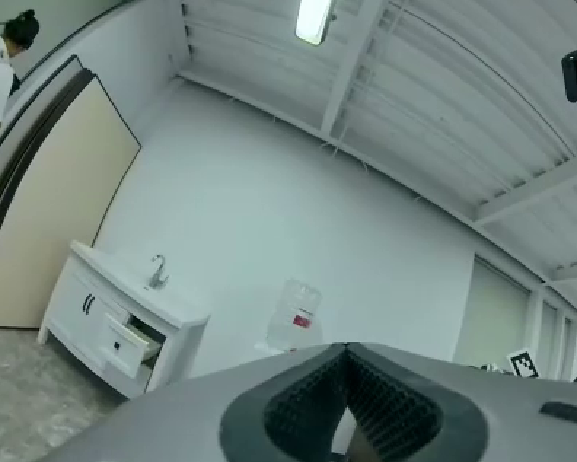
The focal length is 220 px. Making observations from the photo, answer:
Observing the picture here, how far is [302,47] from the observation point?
60.48 inches

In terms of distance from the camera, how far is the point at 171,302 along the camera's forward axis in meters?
1.560

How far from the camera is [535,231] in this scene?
1.545 m

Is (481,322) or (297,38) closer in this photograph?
(297,38)

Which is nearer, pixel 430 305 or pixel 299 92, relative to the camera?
pixel 430 305

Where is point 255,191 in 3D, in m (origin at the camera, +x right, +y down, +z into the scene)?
(-0.294, -0.346, 1.982)

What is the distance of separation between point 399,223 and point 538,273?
2.302 meters

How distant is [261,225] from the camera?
1893 millimetres

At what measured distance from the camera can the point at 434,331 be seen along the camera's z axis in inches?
65.61

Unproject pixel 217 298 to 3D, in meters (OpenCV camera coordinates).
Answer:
(-0.562, 0.513, 1.708)

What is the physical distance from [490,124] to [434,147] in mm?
542

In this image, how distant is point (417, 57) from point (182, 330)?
235.0cm

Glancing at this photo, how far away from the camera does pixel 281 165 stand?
2.074 meters

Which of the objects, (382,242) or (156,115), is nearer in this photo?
(382,242)

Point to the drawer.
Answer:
[137, 346]

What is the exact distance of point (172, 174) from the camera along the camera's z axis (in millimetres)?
1992

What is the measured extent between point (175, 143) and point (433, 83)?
2.304 meters

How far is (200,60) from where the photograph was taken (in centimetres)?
217.6
